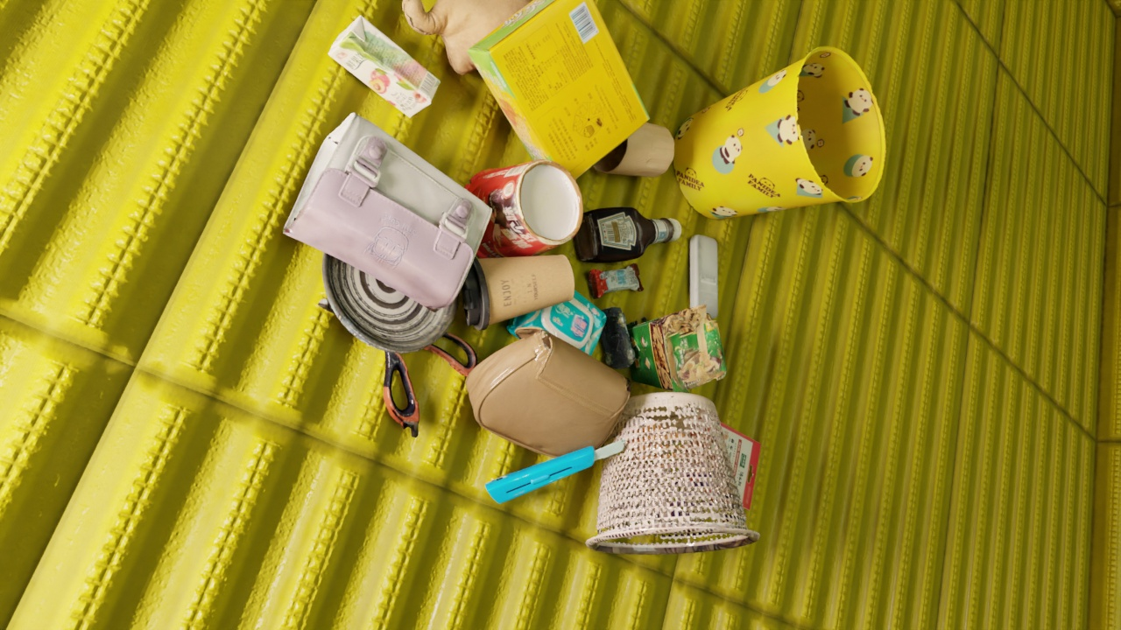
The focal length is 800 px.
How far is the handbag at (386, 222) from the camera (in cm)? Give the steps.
Opposite edges: (310, 169), (476, 255)
Actual size across the view ≈ 20.9 cm
Size in pixels = √((476 - 310)² + (255 - 169)²) = 187 px
Distance = focal length × actual size / size in pixels = 800 × 20.9 / 187 = 89.4 cm
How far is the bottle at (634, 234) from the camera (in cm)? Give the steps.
Opposite edges: (576, 234), (681, 234)
Actual size across the view ≈ 15.6 cm
Size in pixels = 681 - 576 = 105 px
Distance = focal length × actual size / size in pixels = 800 × 15.6 / 105 = 118.9 cm
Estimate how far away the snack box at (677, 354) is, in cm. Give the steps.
Opposite edges: (630, 369), (726, 369)
Actual size across the view ≈ 14.1 cm
Size in pixels = 726 - 630 = 96 px
Distance = focal length × actual size / size in pixels = 800 × 14.1 / 96 = 117.5 cm
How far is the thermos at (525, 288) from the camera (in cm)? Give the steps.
Opposite edges: (462, 297), (574, 277)
Actual size across the view ≈ 14.1 cm
Size in pixels = √((574 - 462)² + (297 - 277)²) = 114 px
Distance = focal length × actual size / size in pixels = 800 × 14.1 / 114 = 98.9 cm
